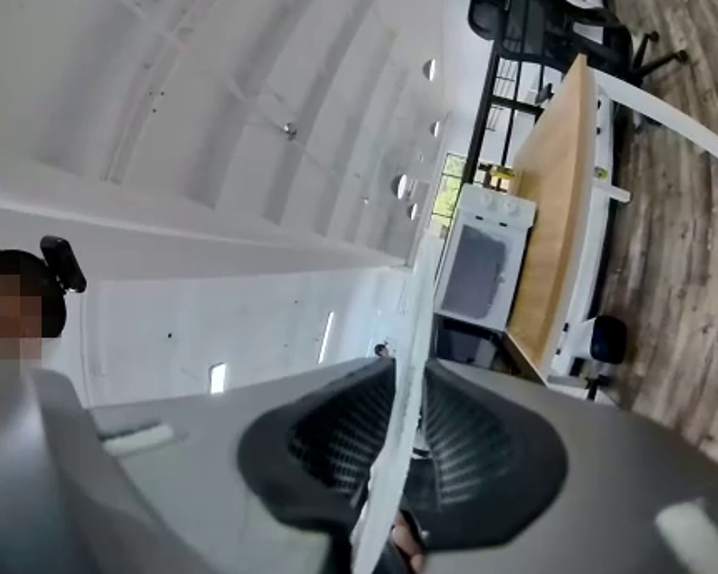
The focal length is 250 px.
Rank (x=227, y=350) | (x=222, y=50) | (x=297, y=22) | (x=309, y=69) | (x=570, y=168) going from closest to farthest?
(x=570, y=168) < (x=222, y=50) < (x=297, y=22) < (x=309, y=69) < (x=227, y=350)

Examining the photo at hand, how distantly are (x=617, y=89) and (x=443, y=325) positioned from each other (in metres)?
0.893

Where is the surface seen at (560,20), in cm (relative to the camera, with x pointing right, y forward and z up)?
(86.5, 48.5, 116.9)

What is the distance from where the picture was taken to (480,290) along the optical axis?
27.38 inches

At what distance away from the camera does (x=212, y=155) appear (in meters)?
2.201

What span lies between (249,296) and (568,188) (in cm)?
402.5

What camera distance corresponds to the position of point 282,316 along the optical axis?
472.5 centimetres

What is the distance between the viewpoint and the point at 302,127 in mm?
3031

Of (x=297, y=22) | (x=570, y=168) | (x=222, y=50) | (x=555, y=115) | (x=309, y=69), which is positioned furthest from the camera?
(x=309, y=69)

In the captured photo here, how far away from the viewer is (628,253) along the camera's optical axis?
84.1 centimetres

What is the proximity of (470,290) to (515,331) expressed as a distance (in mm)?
177

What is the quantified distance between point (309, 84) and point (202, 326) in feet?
11.455

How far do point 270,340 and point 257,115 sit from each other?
3.597 meters

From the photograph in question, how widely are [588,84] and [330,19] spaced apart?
385.8cm

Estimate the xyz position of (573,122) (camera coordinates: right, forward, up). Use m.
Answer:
(0.547, 0.404, 0.408)

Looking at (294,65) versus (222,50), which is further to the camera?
(294,65)

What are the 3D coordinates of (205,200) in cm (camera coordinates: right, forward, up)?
(-163.1, 239.1, 82.5)

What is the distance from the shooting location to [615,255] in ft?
3.118

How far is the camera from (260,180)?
2.885 m

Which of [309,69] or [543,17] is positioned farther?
[309,69]

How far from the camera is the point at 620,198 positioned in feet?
2.835

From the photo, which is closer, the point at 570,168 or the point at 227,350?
the point at 570,168

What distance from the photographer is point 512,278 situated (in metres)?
0.665
